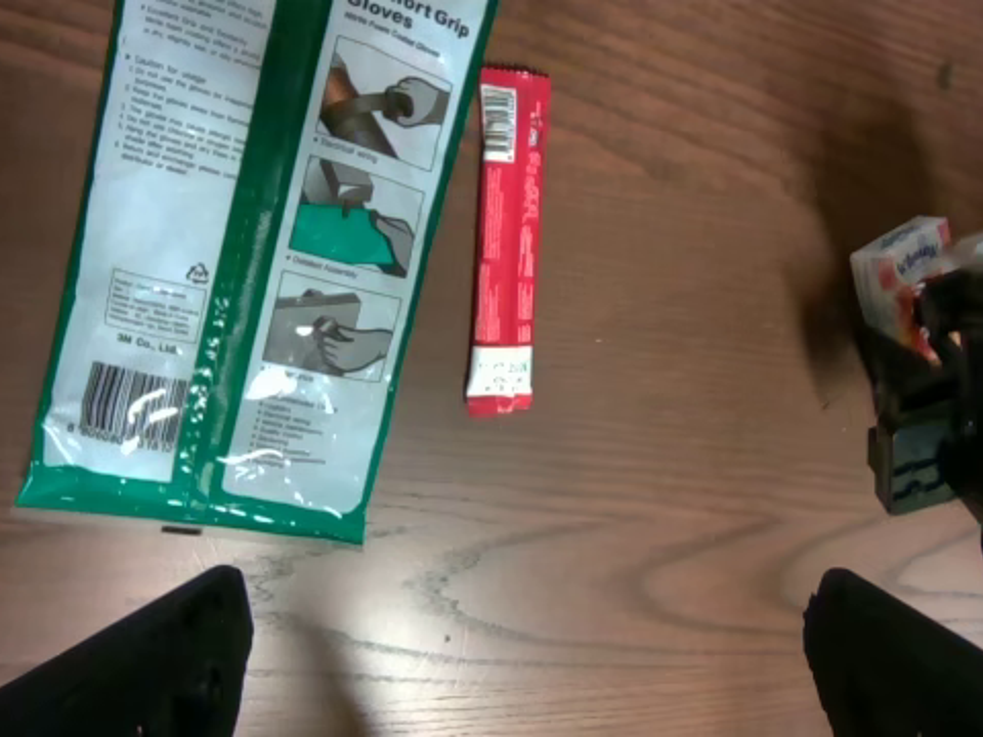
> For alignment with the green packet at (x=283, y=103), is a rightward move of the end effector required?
no
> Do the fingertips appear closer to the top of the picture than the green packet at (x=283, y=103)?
no
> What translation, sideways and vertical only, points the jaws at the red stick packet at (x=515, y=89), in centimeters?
left: 0.4 centimetres and up: 5.5 centimetres
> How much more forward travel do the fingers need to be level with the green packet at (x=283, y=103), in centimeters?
about 20.7 centimetres
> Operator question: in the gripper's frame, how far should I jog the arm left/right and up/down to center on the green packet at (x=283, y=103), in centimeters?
left: 9.4 centimetres and up: 5.2 centimetres
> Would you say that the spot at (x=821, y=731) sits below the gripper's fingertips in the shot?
yes
